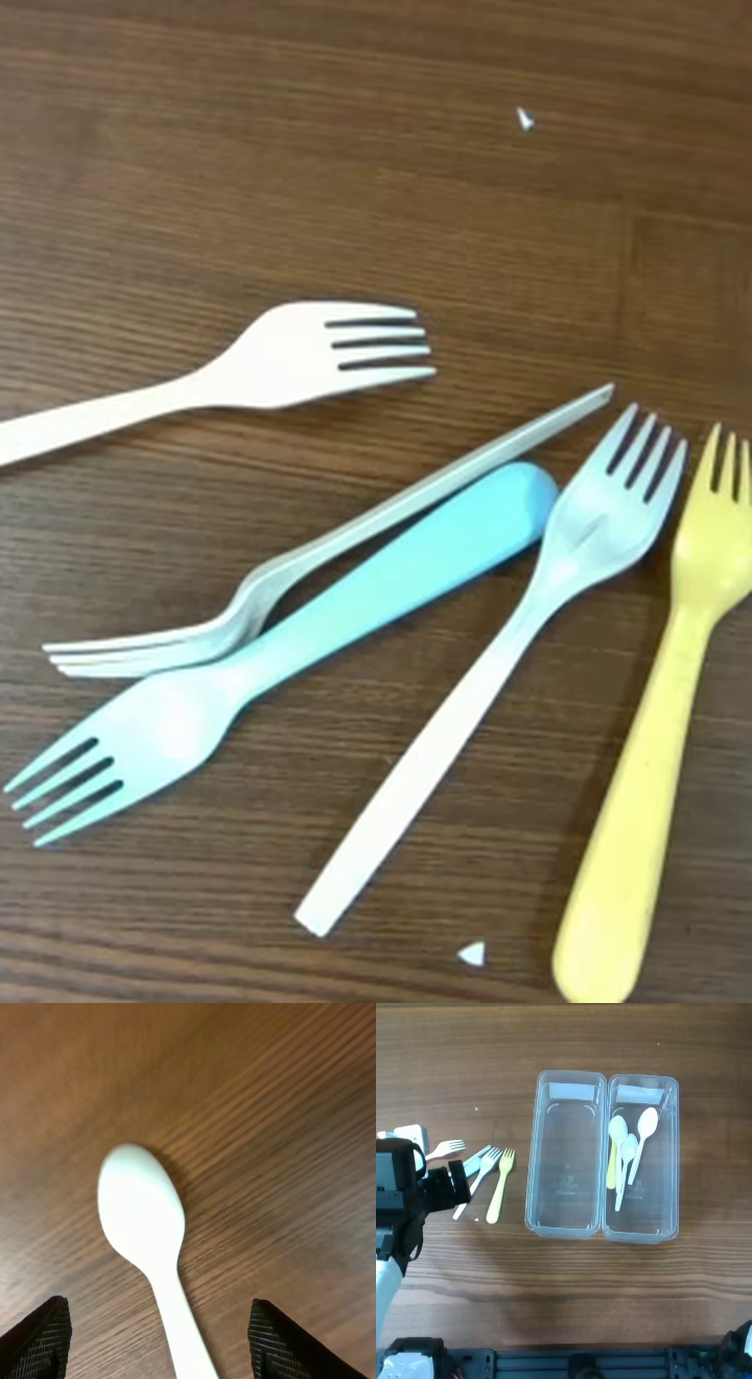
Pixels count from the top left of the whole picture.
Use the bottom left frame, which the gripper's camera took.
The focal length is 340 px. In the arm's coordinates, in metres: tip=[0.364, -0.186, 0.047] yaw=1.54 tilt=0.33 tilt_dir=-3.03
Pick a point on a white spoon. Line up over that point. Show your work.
White spoon: pixel (145, 1229)
Where the gripper would land: (165, 1259)
Offset right in the image ≈ -0.007 m
Offset up in the image ≈ 0.015 m
Image right, in the arm's axes = (cos(yaw), sin(yaw)) = (cos(1.54), sin(1.54)) = (0.031, 1.000)
Image up, in the arm's axes = (-sin(yaw), cos(yaw)) = (-1.000, 0.031)
Move = offset right * image right + offset up * image up = -0.007 * (0.031, 1.000) + 0.015 * (-1.000, 0.031) = (-0.015, -0.007) m
Target = tip + move = (0.364, -0.186) + (-0.015, -0.007) = (0.349, -0.193) m
Length of the move = sqrt((-0.015)^2 + (-0.007)^2) = 0.017 m
Already lined up (within 0.02 m)? 0.017 < 0.02, so yes
